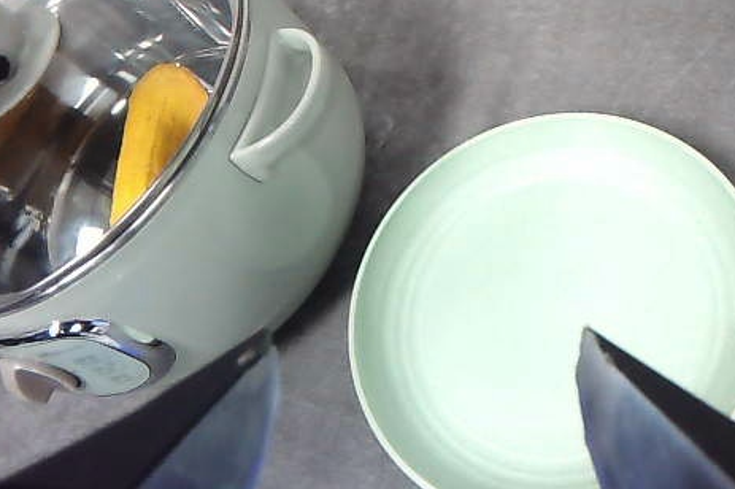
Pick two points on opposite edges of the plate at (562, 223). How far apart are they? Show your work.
Physical size ≈ 19.8 cm
Edges: (381, 444), (729, 182)
Size in the image = √((729 − 381)² + (444 − 182)²) = 436 px
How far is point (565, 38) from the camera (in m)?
0.427
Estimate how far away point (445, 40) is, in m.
0.467
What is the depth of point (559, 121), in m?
0.371
